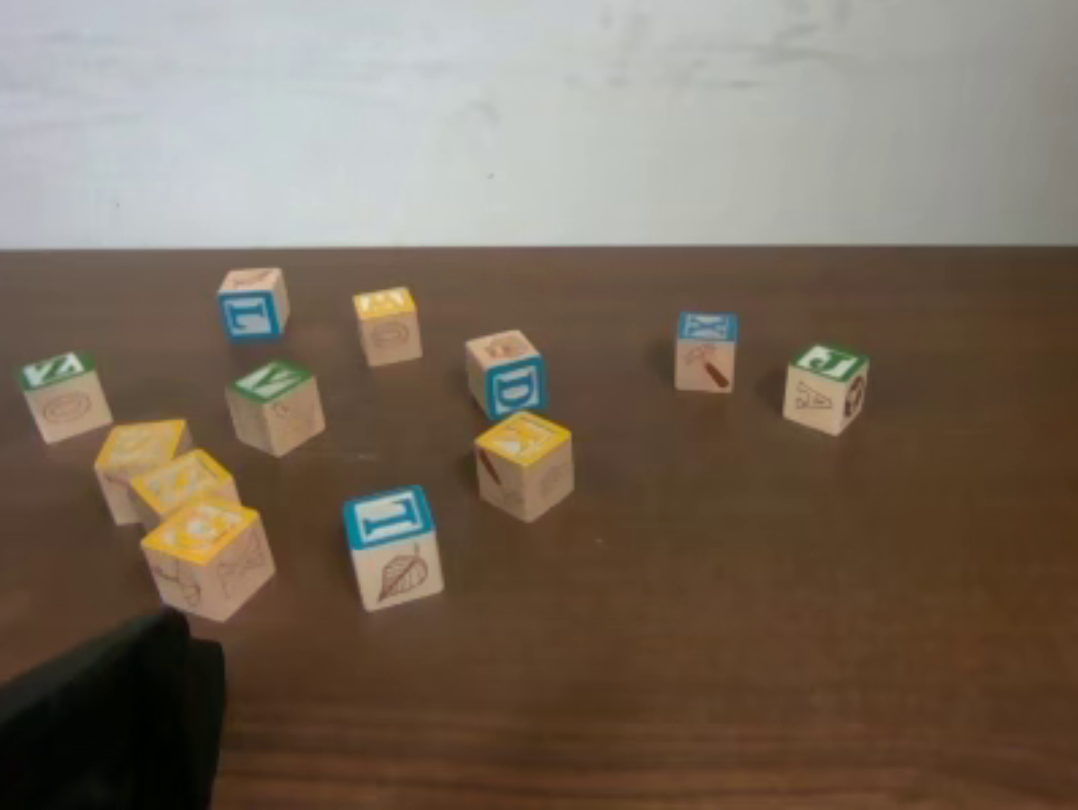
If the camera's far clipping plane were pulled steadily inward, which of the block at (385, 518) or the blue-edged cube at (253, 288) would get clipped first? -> The blue-edged cube.
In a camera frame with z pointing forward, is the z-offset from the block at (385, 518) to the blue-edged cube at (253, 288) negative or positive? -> Positive.
